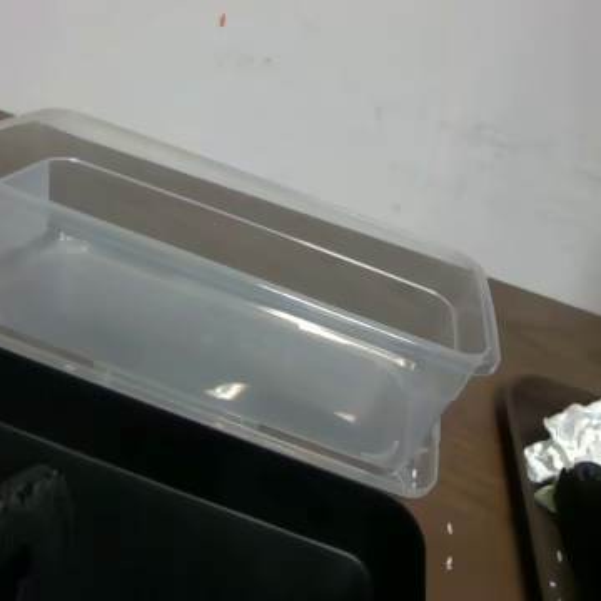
How much more must the gripper move forward for its fingers to be level with the black tray seen at x=212, y=520? No need to be exact. -> 12 cm
I need to point straight at the black tray seen at x=212, y=520. How much left/right, how much up/down? No need to be exact. -> 5 cm left and 14 cm down
